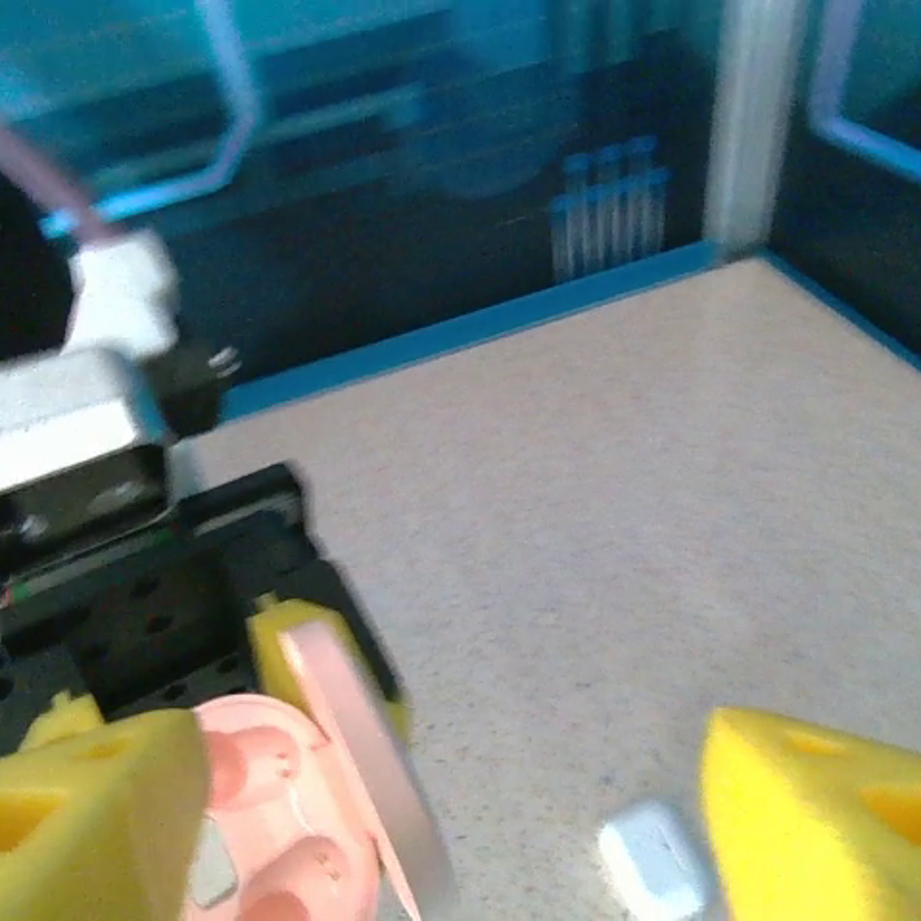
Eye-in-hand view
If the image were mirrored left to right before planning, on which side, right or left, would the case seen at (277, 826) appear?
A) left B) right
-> B
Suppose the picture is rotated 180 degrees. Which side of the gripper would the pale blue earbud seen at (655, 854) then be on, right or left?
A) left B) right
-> A
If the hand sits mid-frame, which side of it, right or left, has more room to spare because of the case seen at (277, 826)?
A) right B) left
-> A
